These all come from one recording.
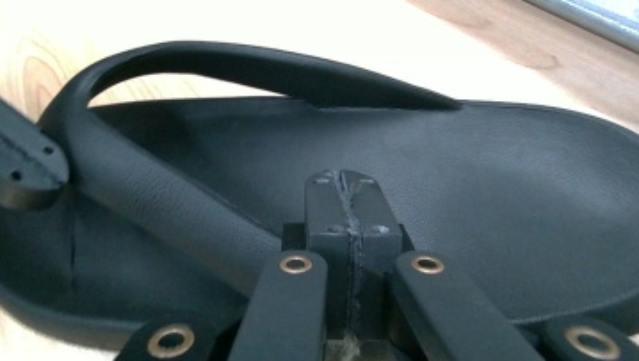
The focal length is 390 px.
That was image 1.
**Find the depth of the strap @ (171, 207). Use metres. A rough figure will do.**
0.10 m.

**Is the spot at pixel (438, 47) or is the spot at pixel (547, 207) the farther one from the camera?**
The spot at pixel (438, 47).

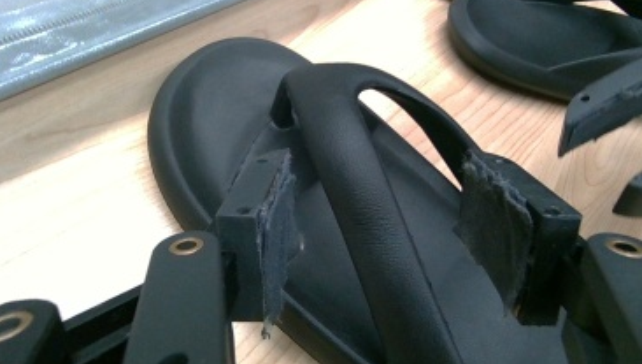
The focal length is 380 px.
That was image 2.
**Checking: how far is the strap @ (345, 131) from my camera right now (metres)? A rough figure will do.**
0.12 m.

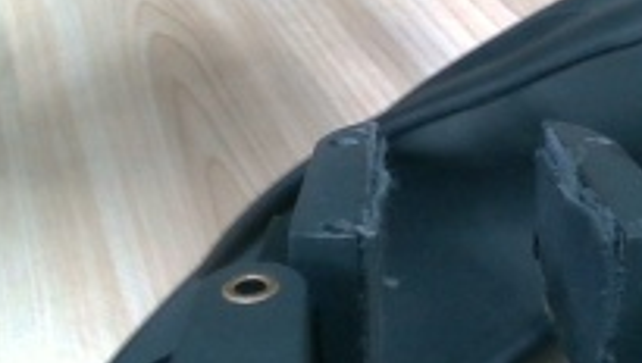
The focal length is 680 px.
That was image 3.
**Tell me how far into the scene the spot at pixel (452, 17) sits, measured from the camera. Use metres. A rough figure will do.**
0.26 m.

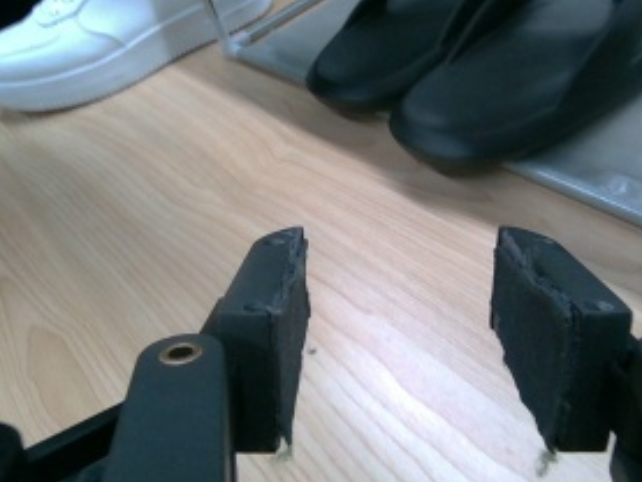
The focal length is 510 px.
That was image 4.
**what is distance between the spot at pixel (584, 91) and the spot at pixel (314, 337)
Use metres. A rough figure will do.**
0.19 m.

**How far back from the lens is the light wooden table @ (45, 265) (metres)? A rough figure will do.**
0.33 m.

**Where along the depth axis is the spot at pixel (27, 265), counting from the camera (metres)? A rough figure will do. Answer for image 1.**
0.16 m.

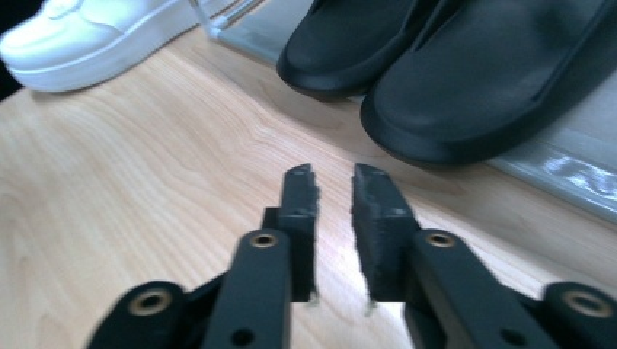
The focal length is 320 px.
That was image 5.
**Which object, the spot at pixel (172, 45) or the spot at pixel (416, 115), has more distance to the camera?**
The spot at pixel (172, 45).

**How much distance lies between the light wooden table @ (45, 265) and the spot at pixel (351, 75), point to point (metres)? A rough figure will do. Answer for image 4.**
0.23 m.

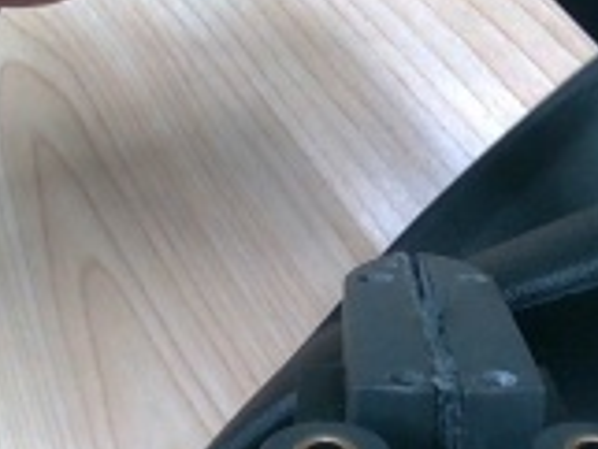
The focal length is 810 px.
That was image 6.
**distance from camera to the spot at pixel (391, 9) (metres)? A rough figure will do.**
0.22 m.

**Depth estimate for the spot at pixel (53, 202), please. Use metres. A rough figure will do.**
0.21 m.

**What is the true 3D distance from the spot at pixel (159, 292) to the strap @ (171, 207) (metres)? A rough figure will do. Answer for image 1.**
0.06 m.

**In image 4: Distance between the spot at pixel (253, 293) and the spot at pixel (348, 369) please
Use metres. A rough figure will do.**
0.16 m.

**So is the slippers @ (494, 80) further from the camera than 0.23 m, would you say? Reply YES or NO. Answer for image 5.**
NO.

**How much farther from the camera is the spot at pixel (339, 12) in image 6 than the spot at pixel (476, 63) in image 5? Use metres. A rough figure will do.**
0.05 m.

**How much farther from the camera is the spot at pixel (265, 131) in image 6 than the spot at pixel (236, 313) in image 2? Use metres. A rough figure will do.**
0.13 m.

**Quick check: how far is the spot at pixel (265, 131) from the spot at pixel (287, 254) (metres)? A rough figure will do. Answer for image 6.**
0.04 m.

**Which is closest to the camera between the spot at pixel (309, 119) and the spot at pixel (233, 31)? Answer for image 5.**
The spot at pixel (309, 119).

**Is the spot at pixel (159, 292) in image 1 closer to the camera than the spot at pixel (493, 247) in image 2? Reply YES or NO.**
NO.

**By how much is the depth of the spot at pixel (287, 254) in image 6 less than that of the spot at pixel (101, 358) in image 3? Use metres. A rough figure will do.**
0.05 m.

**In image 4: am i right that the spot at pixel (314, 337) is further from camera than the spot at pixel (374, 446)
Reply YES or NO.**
YES.

